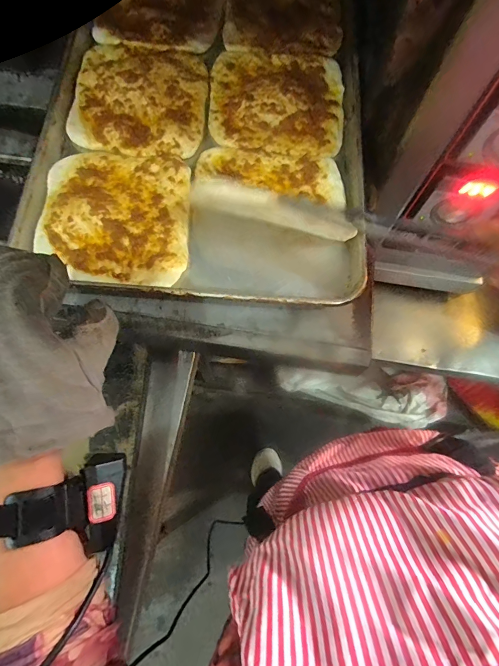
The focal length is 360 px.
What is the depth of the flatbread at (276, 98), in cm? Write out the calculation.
Endpoints: (209, 104), (342, 104)
Real size ≈ 17.9 cm
Size in pixels = 342 - 209 = 133 px
Distance from the camera = focal length · real size / size in pixels = 360 · 17.9 / 133 = 48.5 cm
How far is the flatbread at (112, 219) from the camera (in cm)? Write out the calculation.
Endpoints: (35, 229), (188, 228)
Real size ≈ 18.5 cm
Size in pixels = √((188 - 35)² + (229 - 228)²) = 153 px
Distance from the camera = focal length · real size / size in pixels = 360 · 18.5 / 153 = 43.5 cm
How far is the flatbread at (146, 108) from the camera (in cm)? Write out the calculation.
Endpoints: (71, 106), (206, 105)
Real size ≈ 18.2 cm
Size in pixels = √((206 - 71)² + (106 - 105)²) = 135 px
Distance from the camera = focal length · real size / size in pixels = 360 · 18.2 / 135 = 48.5 cm
